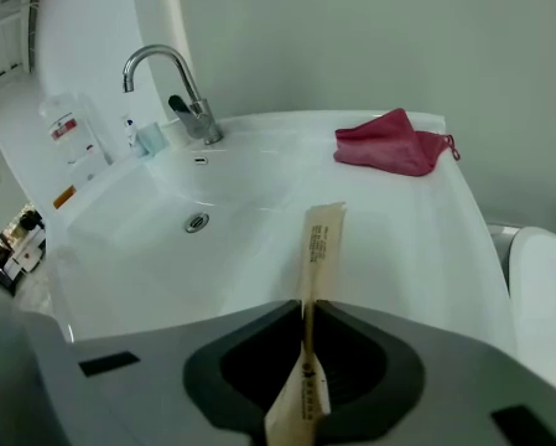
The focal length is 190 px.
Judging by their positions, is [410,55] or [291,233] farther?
[410,55]

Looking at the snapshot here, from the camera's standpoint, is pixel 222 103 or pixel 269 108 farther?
pixel 222 103

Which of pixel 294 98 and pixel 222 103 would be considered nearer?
pixel 294 98

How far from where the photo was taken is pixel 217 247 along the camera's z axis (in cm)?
39.1

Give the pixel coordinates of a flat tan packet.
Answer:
(321, 250)

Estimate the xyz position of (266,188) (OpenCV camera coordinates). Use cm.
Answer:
(-2.4, -7.1, 38.9)

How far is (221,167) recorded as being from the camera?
42.4 cm

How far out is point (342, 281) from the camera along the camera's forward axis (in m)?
0.137

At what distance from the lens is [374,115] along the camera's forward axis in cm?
28.0

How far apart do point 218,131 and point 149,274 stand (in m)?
0.372

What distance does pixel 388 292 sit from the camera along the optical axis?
0.118 metres

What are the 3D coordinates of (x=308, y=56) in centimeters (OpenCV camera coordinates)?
(6.4, -44.1, 38.7)

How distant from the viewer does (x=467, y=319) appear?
0.077m

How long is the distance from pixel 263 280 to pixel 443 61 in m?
0.581

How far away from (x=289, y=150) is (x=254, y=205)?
14.3 centimetres

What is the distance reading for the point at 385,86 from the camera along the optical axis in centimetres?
35.2

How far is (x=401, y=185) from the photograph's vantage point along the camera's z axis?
0.662ft

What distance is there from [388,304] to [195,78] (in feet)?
2.815
